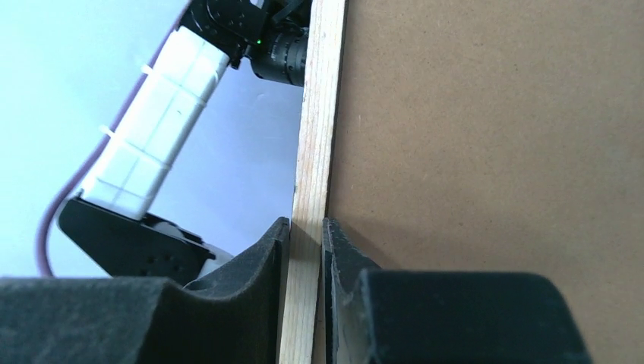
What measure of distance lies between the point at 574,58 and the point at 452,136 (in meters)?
0.070

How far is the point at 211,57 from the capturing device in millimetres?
312

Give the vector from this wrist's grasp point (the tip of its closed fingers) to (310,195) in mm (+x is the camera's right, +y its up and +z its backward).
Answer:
(3, 13, 7)

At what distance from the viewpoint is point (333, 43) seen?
0.137 metres

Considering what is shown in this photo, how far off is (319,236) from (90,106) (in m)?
0.474

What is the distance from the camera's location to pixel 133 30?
0.439 meters

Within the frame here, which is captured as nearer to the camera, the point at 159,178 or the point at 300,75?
the point at 159,178

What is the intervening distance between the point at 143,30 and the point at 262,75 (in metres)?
0.210

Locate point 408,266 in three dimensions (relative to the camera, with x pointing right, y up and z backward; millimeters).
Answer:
(39, -37, -151)

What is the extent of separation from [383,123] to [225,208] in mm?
544

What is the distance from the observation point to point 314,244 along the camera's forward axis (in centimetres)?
14.2

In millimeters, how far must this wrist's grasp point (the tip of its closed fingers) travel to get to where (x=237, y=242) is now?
579

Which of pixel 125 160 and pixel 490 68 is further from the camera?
pixel 125 160

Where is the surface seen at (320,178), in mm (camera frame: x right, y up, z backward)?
(-1, 3, -142)

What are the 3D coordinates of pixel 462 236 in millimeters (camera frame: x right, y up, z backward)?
(63, -23, -148)

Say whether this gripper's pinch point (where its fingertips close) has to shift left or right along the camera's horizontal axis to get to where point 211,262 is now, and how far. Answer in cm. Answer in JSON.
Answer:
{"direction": "left", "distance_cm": 10.3}

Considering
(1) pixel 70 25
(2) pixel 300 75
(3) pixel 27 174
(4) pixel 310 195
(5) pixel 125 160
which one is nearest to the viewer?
(4) pixel 310 195

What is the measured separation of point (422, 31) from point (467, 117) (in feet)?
0.142

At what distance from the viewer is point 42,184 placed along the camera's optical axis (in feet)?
1.585

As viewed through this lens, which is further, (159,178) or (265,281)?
(159,178)

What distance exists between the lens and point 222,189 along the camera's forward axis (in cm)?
61.4

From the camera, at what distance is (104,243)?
10.91 inches

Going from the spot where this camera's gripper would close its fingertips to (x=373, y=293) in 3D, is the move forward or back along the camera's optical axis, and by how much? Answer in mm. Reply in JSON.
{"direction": "back", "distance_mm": 115}

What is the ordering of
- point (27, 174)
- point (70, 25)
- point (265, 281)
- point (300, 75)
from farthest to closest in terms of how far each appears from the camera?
1. point (27, 174)
2. point (70, 25)
3. point (300, 75)
4. point (265, 281)

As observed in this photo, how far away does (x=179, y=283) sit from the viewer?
307 millimetres

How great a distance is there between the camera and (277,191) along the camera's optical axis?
2.178ft

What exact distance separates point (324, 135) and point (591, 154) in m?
0.129
